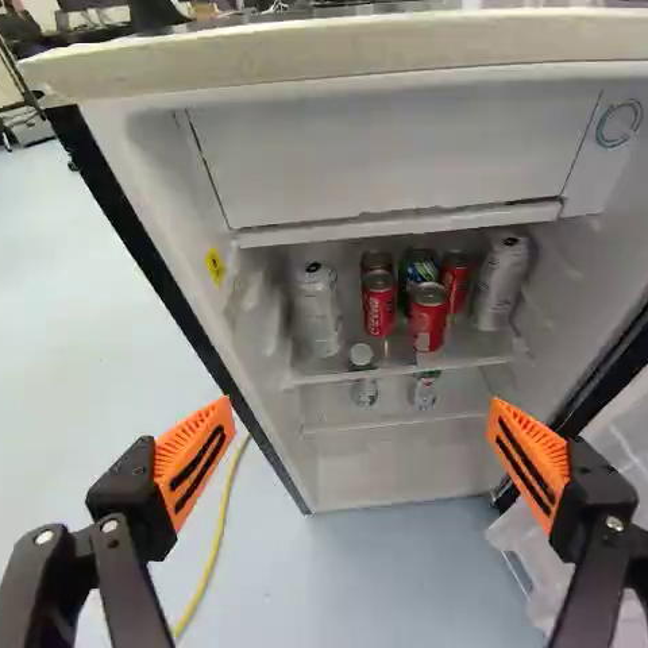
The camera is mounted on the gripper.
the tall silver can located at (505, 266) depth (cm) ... 45.3
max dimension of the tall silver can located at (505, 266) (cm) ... 15.9
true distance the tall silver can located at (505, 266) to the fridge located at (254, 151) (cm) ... 35.1
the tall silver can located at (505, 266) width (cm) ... 6.3
